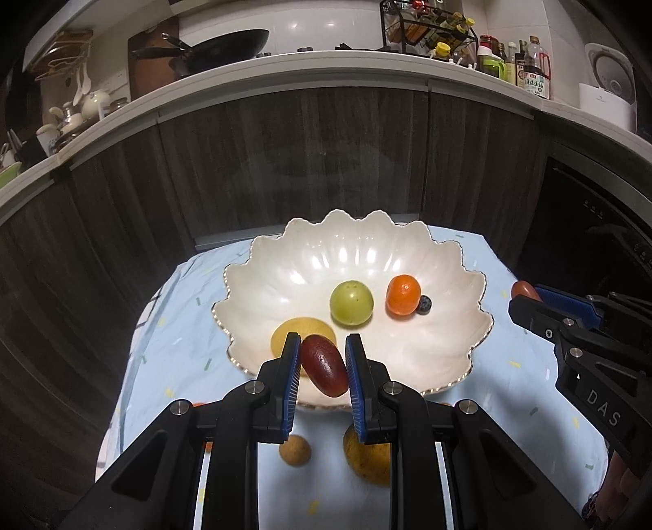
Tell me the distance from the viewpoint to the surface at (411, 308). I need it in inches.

Around 10.3 in.

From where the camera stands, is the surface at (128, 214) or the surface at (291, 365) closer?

The surface at (291, 365).

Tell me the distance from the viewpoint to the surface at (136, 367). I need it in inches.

Around 9.1 in.

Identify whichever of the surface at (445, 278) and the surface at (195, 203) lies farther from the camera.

The surface at (195, 203).

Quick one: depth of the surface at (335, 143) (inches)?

Around 18.3 in.

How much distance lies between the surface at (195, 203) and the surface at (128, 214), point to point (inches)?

Around 8.3 in.

